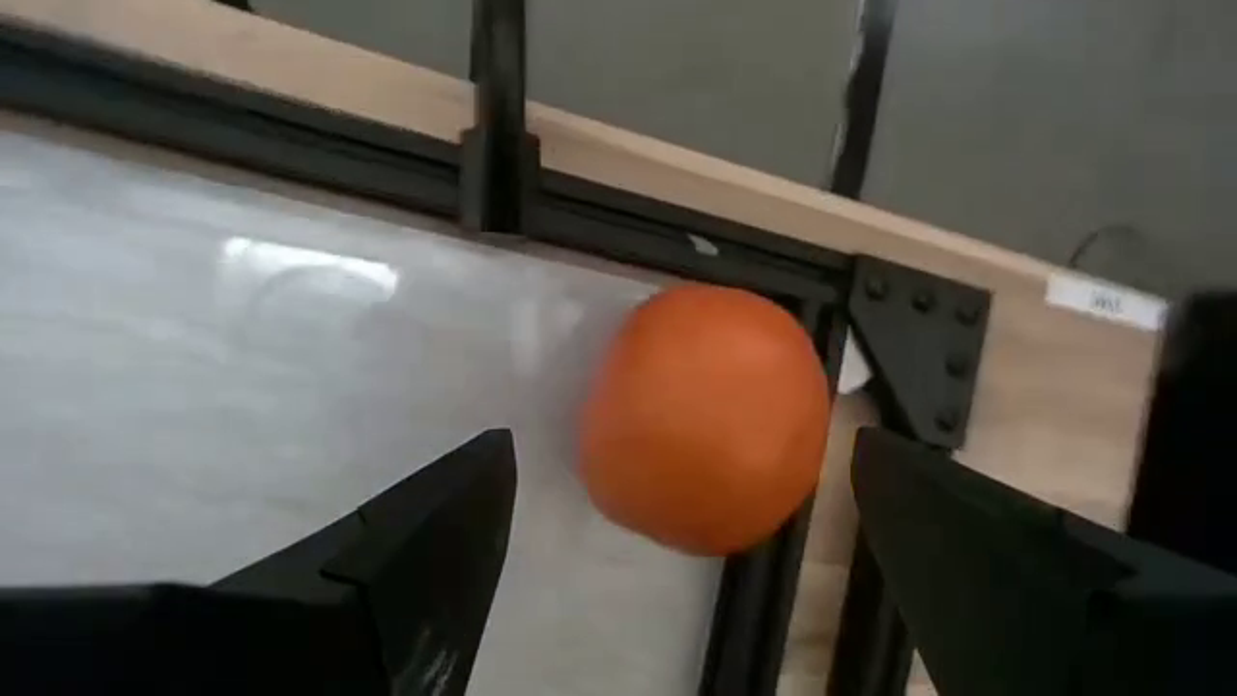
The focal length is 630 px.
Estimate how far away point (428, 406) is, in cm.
20.3
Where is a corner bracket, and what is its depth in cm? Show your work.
Location: (919, 358)
Endpoints: (897, 413), (924, 273)
Size in the image = √((924 - 897)² + (413 - 273)²) = 143 px
Actual size ≈ 5.3 cm
Distance = focal length × actual size / size in the image = 630 × 5.3 / 143 = 23.3 cm
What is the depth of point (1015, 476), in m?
0.27
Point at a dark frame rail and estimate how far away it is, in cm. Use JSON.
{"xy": [493, 136], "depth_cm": 17.8}
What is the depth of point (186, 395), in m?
0.19
